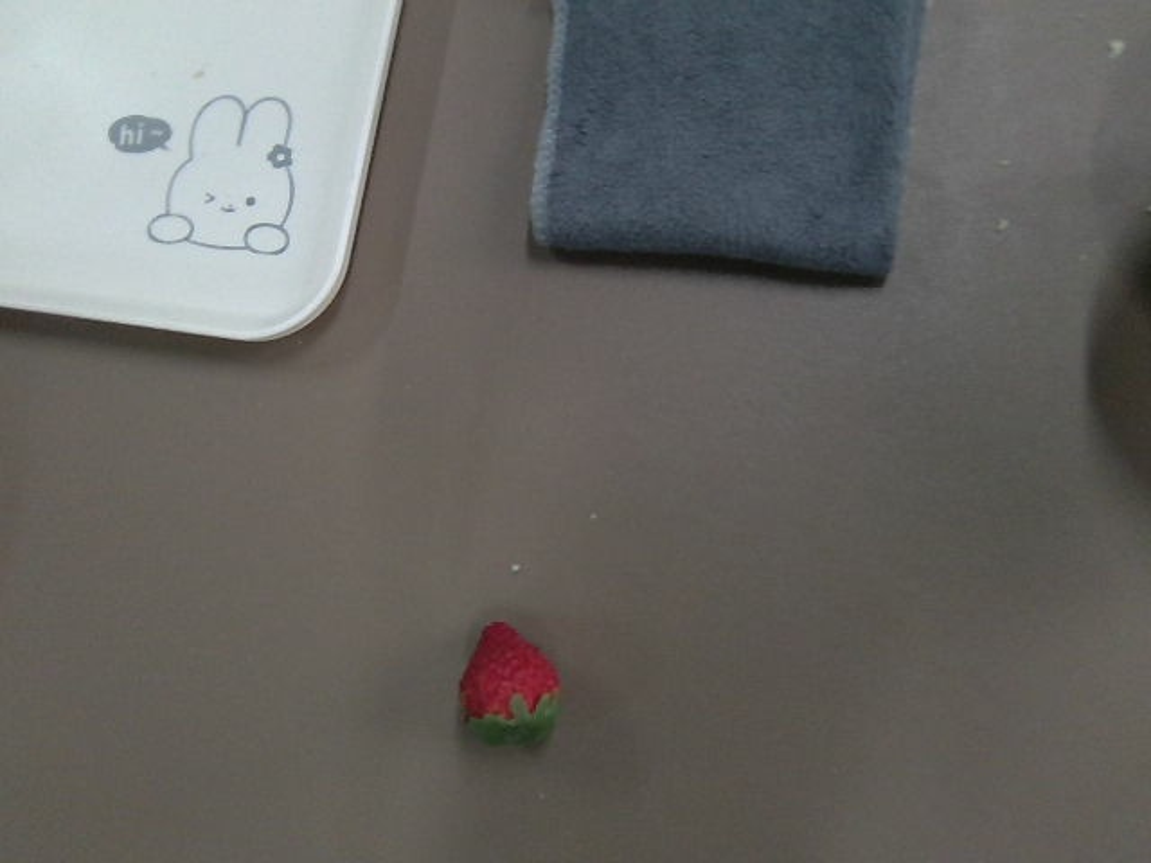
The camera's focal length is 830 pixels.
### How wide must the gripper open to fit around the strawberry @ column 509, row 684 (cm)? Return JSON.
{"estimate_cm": 3.0}

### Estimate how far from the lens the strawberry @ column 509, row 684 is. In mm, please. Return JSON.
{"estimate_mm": 248}

